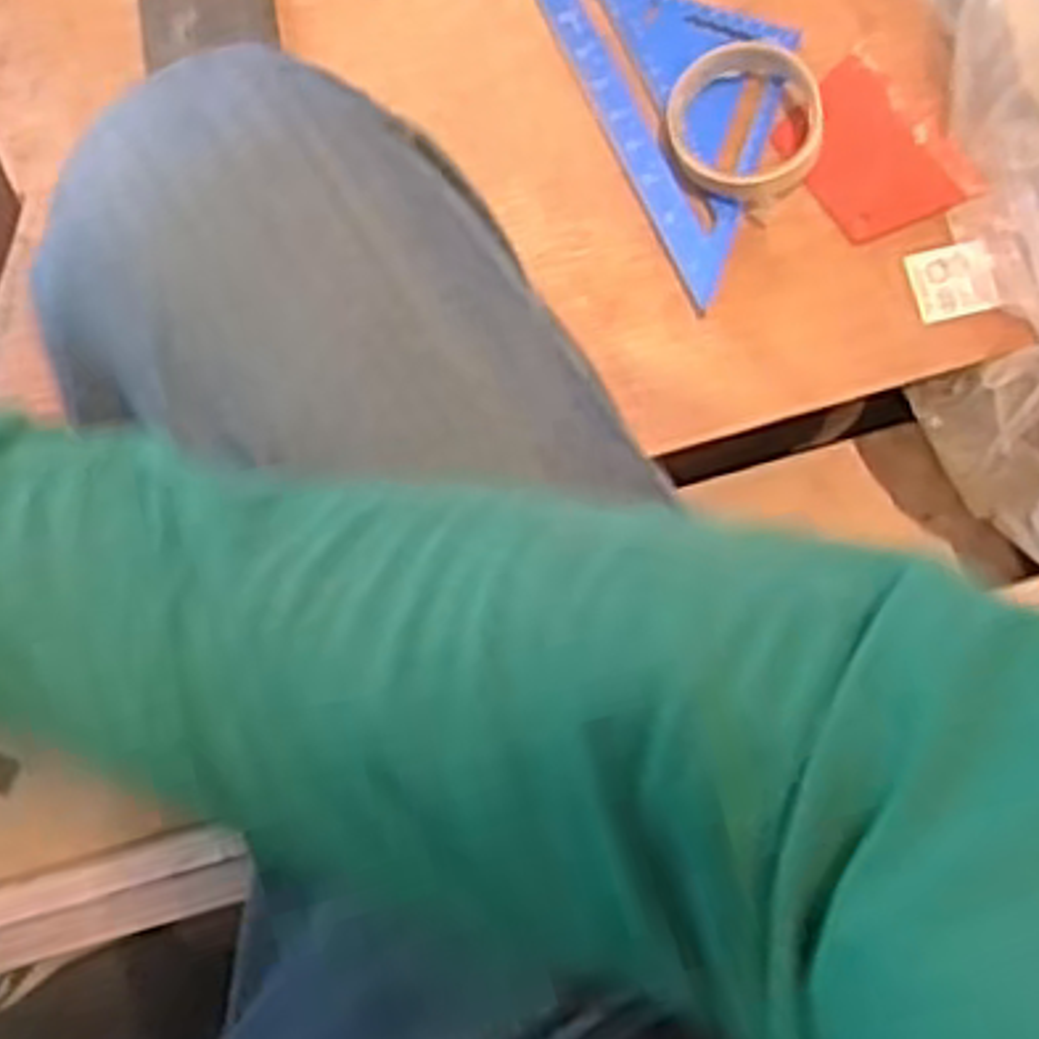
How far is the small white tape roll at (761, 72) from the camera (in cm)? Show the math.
Endpoints: (744, 39), (744, 210)
True span ~ 10.0 cm
Span in pixels = 210 - 39 = 171 px
Focal length ~ 1510 px
Depth = focal length * true span / span in pixels = 1510 * 10.0 / 171 = 88.3 cm
